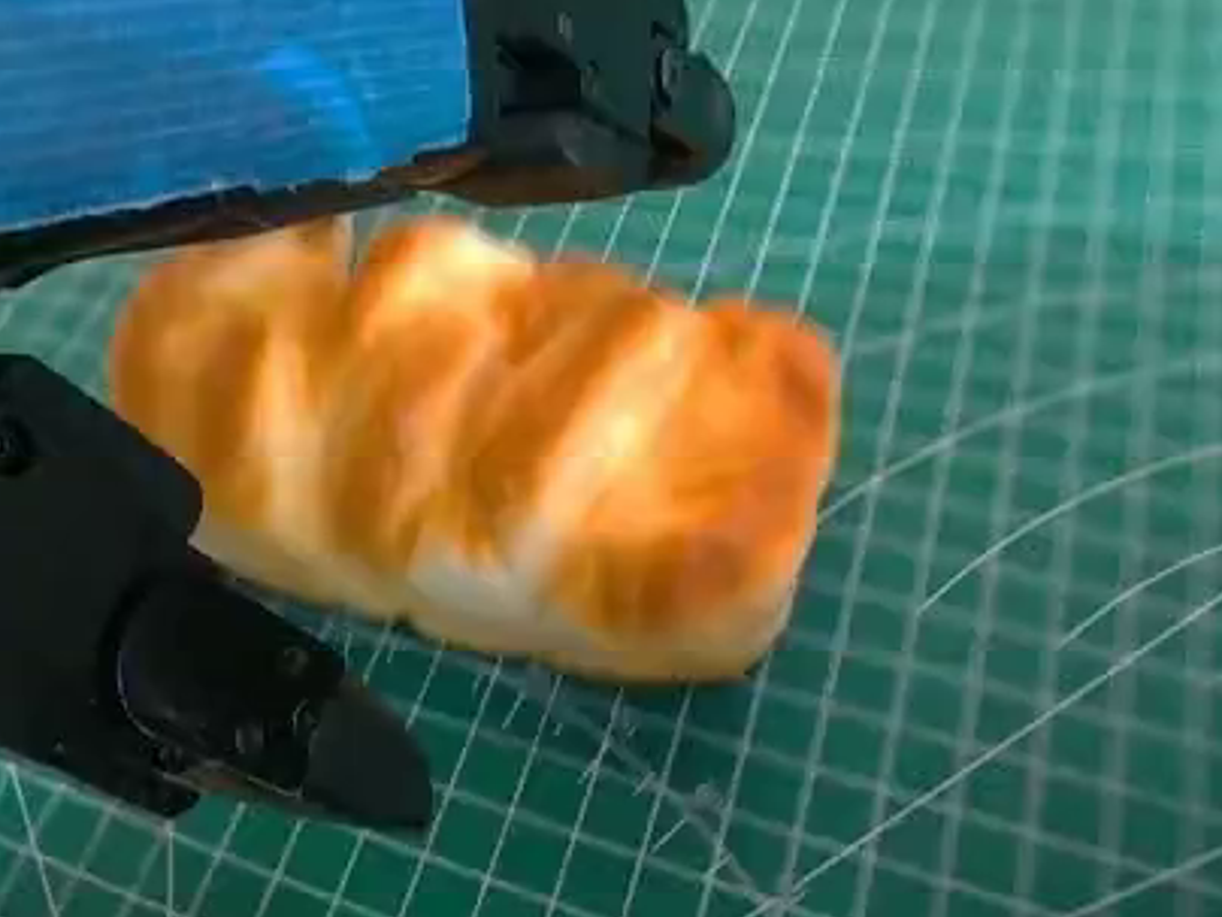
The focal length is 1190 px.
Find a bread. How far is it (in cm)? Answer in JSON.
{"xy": [500, 449], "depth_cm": 15.7}
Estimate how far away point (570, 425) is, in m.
0.155
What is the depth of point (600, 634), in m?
0.156
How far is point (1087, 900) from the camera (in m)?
0.150
